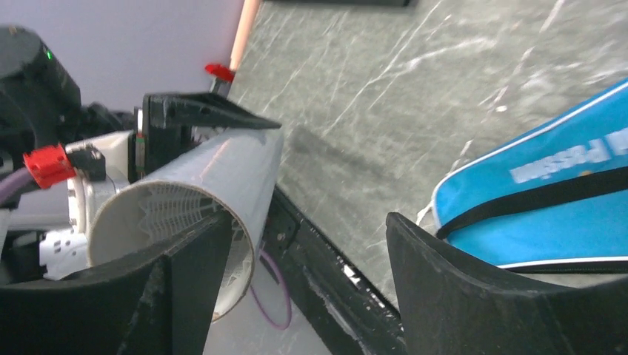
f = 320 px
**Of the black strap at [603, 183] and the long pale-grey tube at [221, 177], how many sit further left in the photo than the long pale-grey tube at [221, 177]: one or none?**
none

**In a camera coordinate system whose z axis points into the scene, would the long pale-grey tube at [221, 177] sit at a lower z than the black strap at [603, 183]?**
yes

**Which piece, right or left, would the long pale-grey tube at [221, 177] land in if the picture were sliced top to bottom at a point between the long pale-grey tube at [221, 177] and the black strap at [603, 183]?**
left

